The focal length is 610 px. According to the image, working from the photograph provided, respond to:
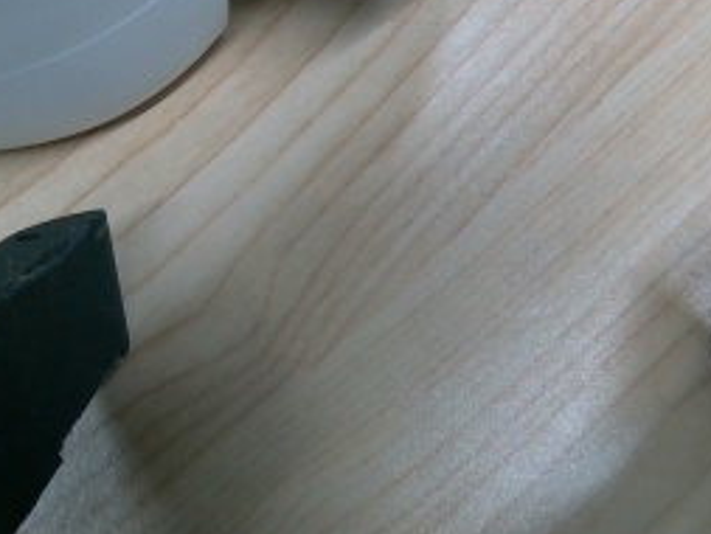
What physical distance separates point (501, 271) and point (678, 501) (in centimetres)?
4.2

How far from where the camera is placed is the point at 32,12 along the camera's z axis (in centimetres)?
8.3

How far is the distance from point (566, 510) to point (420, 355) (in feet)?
0.099

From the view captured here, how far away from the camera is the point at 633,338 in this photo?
9.5 centimetres

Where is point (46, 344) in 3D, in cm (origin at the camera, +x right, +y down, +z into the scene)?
(-3.5, 0.9, 7.0)

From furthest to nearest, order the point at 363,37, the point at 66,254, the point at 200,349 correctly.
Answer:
the point at 363,37
the point at 200,349
the point at 66,254

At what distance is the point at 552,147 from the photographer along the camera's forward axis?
0.108 metres

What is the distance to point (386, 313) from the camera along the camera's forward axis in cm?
9.8

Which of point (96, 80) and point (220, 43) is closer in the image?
point (96, 80)

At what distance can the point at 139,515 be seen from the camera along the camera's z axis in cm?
8.8

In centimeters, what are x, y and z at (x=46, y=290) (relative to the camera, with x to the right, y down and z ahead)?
(-3.5, 0.3, 7.0)

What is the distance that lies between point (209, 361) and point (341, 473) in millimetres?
26

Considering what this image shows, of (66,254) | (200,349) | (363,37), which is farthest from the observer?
(363,37)

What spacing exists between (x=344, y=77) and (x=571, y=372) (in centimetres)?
6.6

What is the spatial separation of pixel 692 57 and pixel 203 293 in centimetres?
10.1

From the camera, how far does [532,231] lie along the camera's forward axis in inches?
4.01

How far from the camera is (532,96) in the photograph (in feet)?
0.367

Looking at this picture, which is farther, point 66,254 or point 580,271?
point 580,271

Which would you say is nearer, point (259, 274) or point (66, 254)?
point (66, 254)

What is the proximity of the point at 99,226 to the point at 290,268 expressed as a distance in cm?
3.1

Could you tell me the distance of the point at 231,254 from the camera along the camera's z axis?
0.102 meters

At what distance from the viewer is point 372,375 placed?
0.094m

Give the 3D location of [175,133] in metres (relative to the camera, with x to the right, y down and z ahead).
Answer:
(-0.032, -0.024, 0.111)
